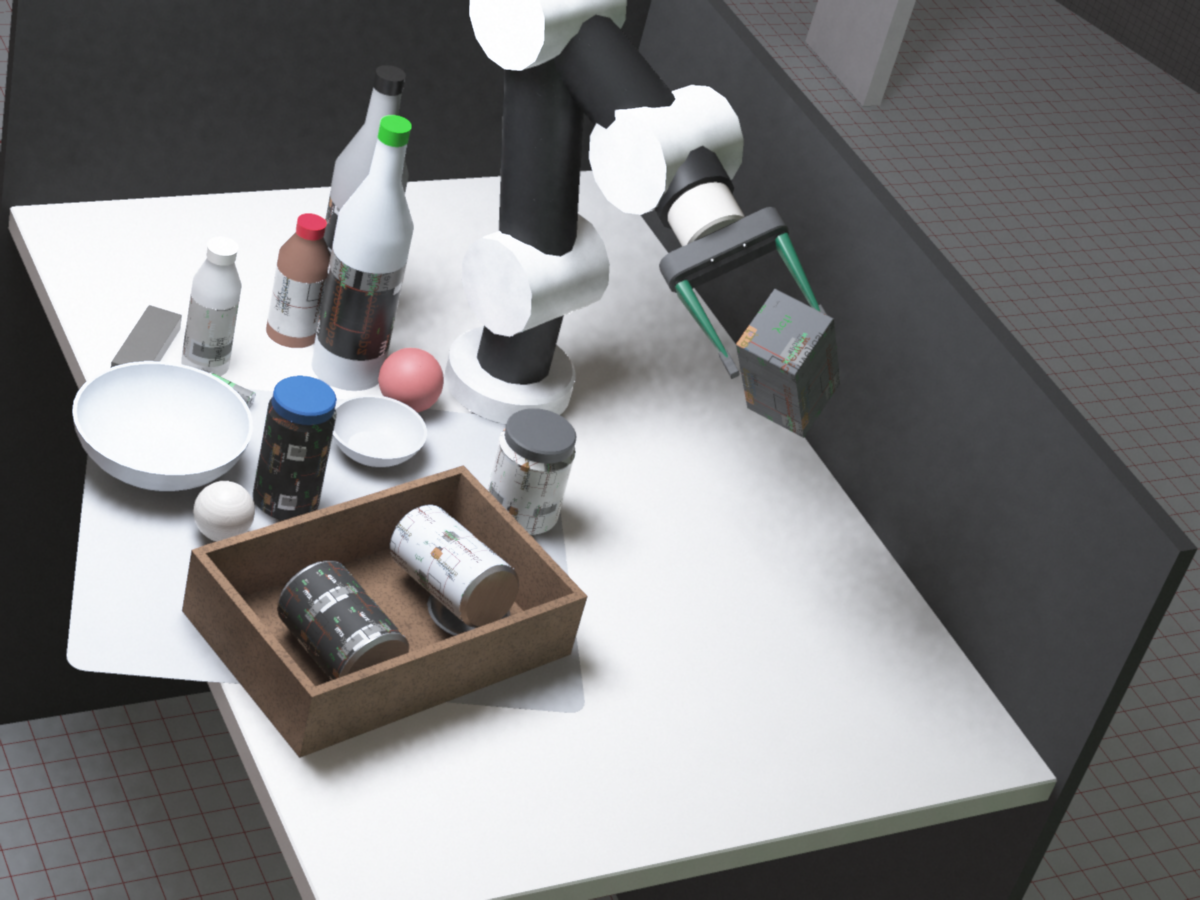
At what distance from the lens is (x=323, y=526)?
7.269 feet

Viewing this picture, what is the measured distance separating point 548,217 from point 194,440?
411 mm

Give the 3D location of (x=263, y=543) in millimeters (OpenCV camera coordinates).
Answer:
(-304, 84, 2176)

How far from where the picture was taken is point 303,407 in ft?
7.300

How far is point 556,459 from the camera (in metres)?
2.307

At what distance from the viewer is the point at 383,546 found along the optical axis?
7.524 ft

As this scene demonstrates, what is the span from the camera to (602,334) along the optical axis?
2.658 metres

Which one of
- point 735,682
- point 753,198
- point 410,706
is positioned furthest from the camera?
point 753,198

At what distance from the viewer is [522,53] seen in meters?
2.281

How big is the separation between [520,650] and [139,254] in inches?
27.49

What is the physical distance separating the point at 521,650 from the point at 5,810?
1.091 m

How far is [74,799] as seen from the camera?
304.4 cm

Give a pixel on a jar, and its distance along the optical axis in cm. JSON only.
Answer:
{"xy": [295, 447], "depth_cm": 224.0}

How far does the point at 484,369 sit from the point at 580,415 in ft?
0.380

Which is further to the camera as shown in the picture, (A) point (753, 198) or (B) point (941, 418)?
(A) point (753, 198)

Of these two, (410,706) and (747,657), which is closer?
(410,706)

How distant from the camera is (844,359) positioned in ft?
8.226

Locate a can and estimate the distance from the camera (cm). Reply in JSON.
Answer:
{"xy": [338, 621], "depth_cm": 210.9}

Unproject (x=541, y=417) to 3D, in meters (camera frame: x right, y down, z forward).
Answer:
(-0.057, -0.032, 2.338)
